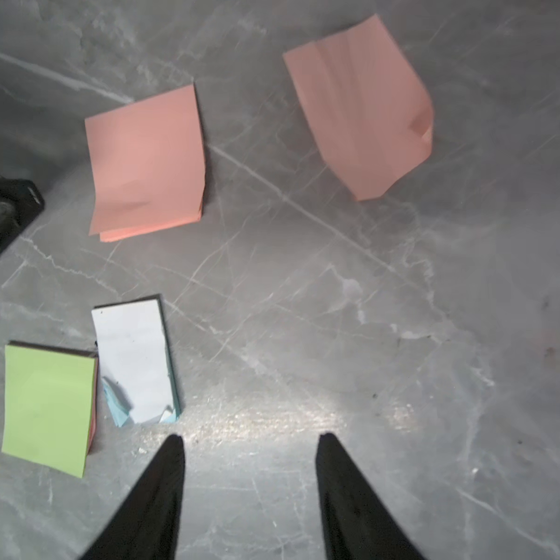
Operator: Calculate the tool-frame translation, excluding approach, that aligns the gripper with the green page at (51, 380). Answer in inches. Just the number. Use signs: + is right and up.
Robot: -5.6, -3.2
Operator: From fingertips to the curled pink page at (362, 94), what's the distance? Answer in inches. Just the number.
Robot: 6.9
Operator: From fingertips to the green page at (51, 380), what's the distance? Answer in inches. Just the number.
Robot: 7.7
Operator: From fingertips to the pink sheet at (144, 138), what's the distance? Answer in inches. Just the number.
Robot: 7.0
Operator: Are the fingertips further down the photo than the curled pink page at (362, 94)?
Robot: yes
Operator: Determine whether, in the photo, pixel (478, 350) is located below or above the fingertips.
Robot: above
